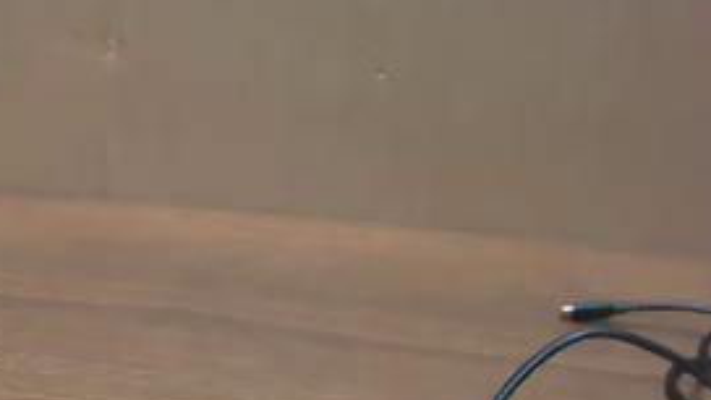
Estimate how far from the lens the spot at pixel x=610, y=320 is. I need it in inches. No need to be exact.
22 inches.
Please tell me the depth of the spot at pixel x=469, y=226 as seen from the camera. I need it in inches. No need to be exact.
26 inches.
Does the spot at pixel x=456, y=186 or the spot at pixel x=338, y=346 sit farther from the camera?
The spot at pixel x=456, y=186.
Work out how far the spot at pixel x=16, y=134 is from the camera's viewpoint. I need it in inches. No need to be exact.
24 inches.
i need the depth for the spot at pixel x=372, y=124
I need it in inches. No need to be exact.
24 inches.
